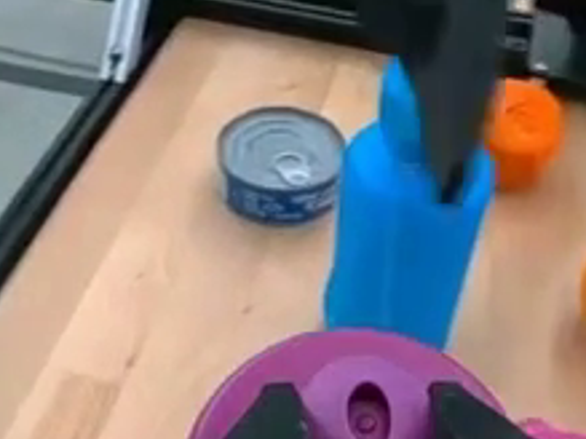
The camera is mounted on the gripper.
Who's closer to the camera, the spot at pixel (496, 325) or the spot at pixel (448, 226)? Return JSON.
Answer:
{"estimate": "spot at pixel (448, 226)"}
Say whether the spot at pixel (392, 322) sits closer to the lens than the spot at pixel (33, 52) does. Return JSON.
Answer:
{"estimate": true}
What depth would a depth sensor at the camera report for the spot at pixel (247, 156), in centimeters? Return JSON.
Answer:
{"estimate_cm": 57.0}
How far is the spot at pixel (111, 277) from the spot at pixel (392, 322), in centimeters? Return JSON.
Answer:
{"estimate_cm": 18.5}
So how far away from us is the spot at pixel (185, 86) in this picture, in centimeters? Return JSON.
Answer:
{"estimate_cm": 67.6}
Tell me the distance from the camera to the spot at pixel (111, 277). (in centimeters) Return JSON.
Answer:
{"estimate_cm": 53.2}
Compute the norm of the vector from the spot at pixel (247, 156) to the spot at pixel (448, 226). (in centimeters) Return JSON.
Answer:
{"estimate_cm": 20.0}
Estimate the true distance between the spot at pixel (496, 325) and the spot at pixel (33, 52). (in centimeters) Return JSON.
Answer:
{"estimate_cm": 186.1}
